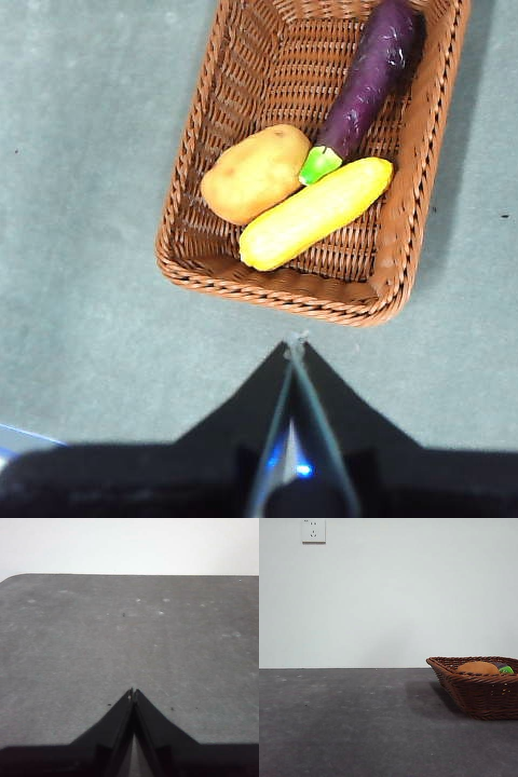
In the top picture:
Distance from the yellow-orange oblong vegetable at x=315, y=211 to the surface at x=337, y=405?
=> around 27.1 centimetres
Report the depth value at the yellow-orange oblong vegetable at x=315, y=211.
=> around 35.4 centimetres
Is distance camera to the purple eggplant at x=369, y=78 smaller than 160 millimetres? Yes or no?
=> no
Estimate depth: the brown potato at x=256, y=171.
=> around 35.2 centimetres
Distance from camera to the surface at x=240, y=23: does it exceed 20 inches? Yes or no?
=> no
